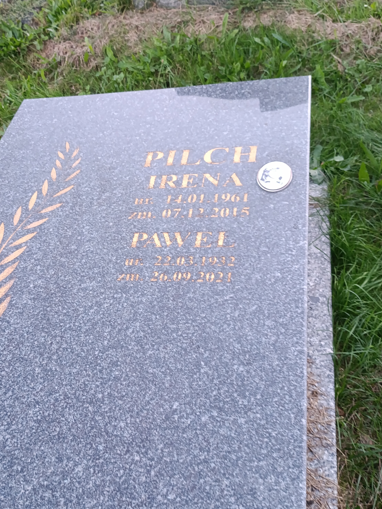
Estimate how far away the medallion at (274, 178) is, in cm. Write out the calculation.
Endpoints: (256, 176), (292, 176)
Physical span ≈ 9.2 cm
Apparent span = 292 - 256 = 36 px
Focal length ≈ 570 px
Depth = focal length × physical span / apparent span = 570 × 9.2 / 36 = 145.7 cm
